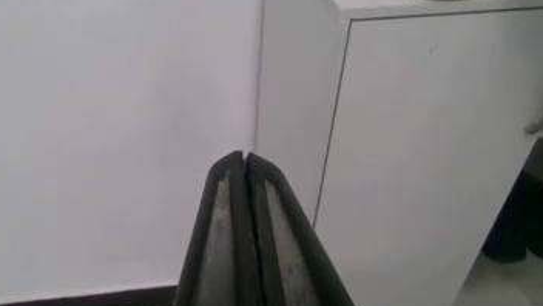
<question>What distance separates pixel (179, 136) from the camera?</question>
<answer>around 768 millimetres</answer>
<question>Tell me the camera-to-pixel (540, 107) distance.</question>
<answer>around 554 millimetres</answer>
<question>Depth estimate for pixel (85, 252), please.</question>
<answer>around 848 millimetres</answer>
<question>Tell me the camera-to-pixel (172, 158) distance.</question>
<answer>around 787 millimetres</answer>
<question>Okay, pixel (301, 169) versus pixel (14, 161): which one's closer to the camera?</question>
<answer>pixel (301, 169)</answer>
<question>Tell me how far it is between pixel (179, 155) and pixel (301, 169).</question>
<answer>around 275 millimetres</answer>
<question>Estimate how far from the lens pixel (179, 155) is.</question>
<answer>around 787 millimetres</answer>
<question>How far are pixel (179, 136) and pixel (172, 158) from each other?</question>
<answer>around 42 millimetres</answer>
